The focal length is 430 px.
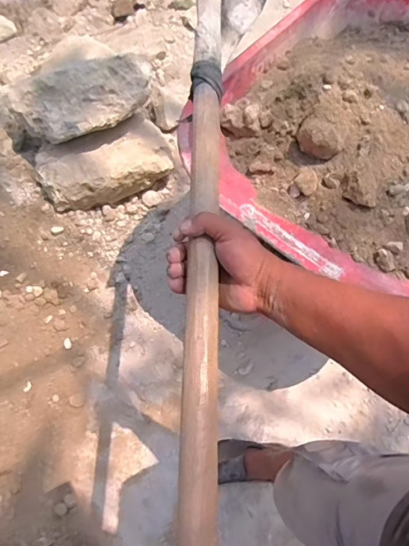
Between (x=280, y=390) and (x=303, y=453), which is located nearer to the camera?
(x=303, y=453)

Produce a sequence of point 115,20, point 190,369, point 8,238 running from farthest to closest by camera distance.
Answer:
point 115,20, point 8,238, point 190,369

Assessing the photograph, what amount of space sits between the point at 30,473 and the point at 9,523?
0.376 feet

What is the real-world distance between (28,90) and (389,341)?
1126 millimetres

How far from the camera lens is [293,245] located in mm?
786

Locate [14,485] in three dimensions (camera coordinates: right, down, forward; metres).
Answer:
(-0.482, 0.539, 1.091)

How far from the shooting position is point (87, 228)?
130.7 cm

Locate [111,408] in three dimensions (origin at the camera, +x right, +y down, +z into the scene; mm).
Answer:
(-258, 378, 1193)

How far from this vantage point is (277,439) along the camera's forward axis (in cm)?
116.1

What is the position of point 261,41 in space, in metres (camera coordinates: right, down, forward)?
(0.129, -0.522, 0.964)

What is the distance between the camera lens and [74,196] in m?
1.249

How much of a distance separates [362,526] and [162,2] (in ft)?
6.019

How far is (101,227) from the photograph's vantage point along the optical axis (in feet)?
4.336

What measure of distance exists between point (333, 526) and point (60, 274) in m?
0.993

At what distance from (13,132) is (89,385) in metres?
0.789

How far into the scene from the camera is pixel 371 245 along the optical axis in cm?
86.2

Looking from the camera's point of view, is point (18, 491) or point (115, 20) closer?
point (18, 491)

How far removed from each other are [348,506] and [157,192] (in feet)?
3.479

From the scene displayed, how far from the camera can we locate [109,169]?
4.082 feet

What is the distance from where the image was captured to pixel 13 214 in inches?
50.28

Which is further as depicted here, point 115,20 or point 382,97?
point 115,20

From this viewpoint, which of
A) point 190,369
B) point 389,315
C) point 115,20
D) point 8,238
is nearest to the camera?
point 389,315

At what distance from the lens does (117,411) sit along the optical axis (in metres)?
1.192
